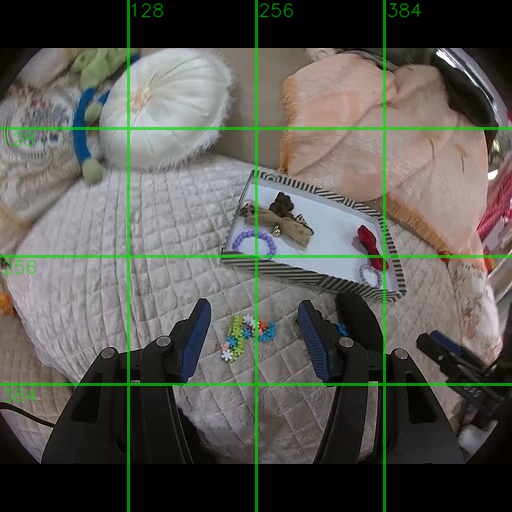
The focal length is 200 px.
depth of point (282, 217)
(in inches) ~13.8 in
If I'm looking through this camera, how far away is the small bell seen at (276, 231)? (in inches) ~12.9 in
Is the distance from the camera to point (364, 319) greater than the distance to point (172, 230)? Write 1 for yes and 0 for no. 0
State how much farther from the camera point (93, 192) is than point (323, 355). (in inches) ~10.4 in
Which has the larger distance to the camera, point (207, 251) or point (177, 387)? point (207, 251)
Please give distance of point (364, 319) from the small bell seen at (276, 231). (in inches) ~7.7 in
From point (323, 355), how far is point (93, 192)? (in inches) ~20.6 in
